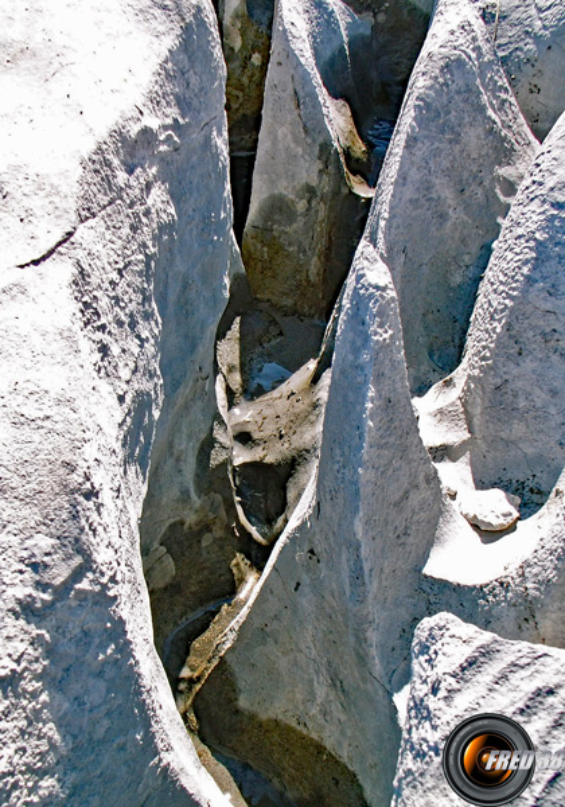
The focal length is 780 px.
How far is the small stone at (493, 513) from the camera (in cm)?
126.3
